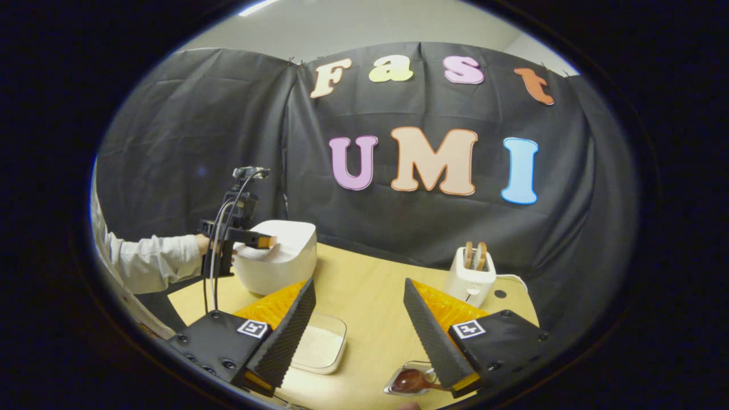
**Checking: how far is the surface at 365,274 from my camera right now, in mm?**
651

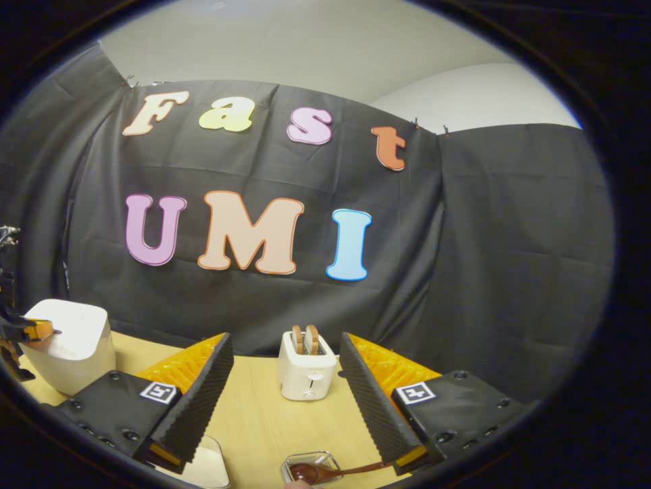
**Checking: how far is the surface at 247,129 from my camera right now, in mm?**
712

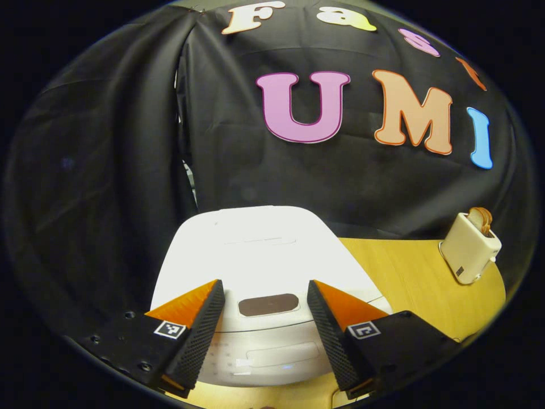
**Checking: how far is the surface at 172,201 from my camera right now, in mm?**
566

